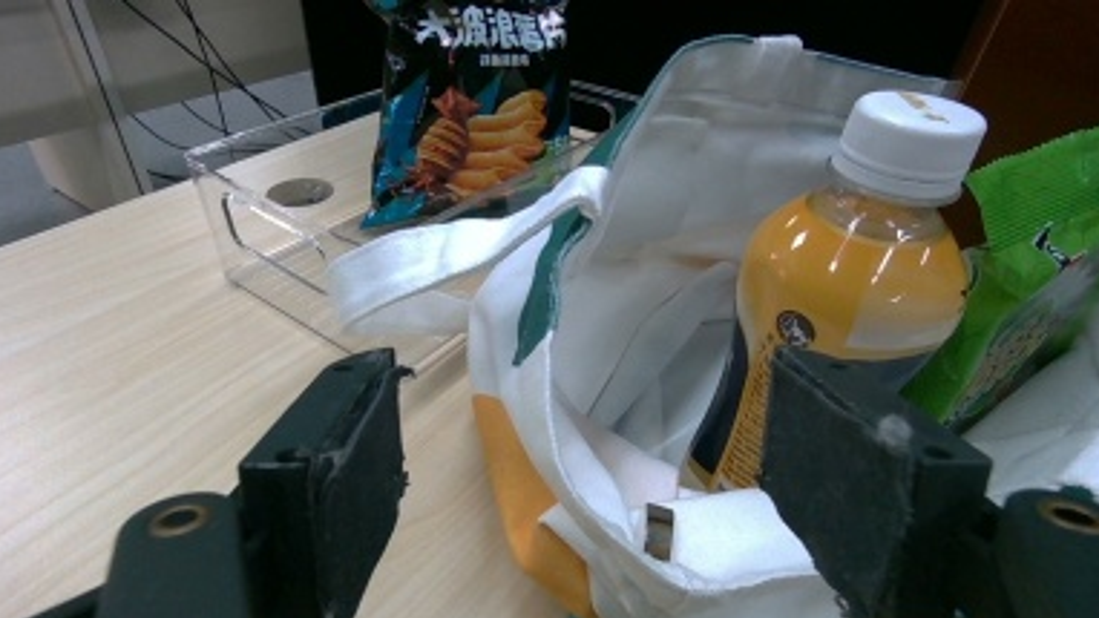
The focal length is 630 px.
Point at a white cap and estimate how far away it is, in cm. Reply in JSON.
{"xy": [913, 133], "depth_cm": 14.3}
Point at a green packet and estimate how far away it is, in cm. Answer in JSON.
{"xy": [1057, 194], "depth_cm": 17.6}
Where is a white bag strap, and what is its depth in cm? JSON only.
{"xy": [384, 277], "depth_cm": 20.2}
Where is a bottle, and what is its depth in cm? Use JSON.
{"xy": [855, 280], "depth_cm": 16.0}
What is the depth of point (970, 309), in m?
0.18
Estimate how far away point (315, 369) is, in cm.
31.9
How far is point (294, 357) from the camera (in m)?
0.33
